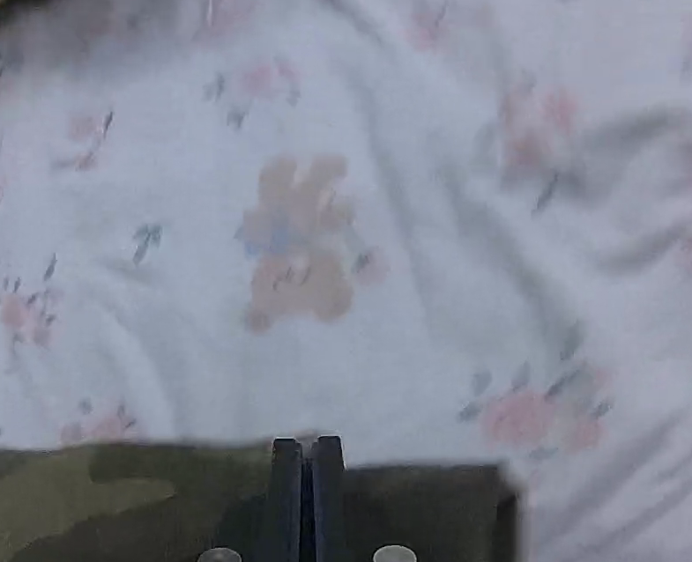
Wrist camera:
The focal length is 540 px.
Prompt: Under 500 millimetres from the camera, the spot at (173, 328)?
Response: Yes.

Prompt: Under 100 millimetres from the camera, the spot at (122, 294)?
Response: No.

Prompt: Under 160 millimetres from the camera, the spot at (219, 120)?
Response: No.

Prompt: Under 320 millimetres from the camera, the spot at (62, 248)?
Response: Yes.

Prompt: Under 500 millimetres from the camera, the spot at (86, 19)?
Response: Yes.

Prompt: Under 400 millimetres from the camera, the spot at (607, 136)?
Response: Yes.

